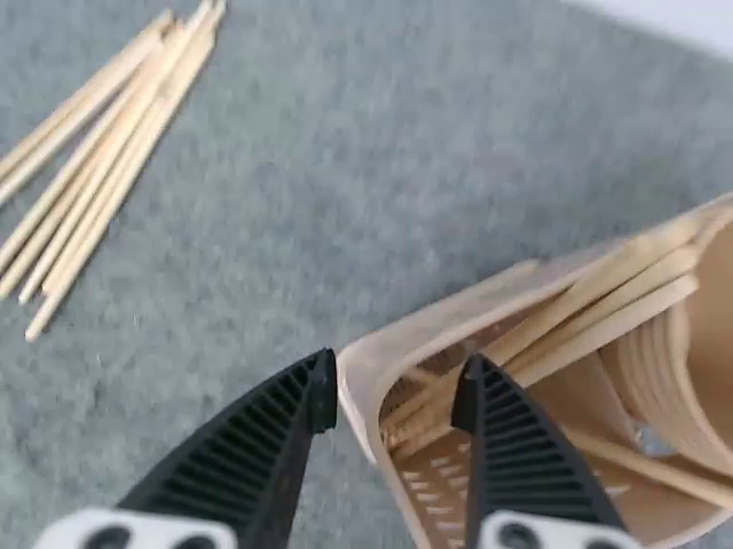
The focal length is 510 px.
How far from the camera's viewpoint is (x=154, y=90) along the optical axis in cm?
29.2

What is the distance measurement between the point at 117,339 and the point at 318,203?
12.9 centimetres

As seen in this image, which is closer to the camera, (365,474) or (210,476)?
(210,476)

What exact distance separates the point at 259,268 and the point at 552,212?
17.9 cm

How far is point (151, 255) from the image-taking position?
0.279 m

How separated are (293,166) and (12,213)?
0.150m

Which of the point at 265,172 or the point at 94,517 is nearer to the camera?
the point at 94,517

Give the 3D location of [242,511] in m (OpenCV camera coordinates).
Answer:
(-0.021, 0.037, 0.080)

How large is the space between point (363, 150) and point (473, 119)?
0.072 meters

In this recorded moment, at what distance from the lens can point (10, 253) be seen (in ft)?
0.880

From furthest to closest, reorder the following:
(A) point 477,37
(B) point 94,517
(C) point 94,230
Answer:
(A) point 477,37
(C) point 94,230
(B) point 94,517

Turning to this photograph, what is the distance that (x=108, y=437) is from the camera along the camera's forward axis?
0.865 ft

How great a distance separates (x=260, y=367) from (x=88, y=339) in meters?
0.089

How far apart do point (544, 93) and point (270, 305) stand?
21.6cm

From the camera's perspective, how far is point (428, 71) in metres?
0.320

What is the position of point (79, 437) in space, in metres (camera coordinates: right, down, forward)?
(-0.151, 0.082, 0.262)

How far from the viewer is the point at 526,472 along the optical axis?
0.088 metres

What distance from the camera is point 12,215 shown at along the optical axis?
0.893 ft

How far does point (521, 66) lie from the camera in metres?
0.330

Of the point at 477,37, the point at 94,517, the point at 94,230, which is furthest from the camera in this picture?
the point at 477,37

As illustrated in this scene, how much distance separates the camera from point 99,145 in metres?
0.283

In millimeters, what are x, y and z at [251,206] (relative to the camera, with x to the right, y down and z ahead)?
(-72, -39, 291)

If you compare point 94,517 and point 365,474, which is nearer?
point 94,517
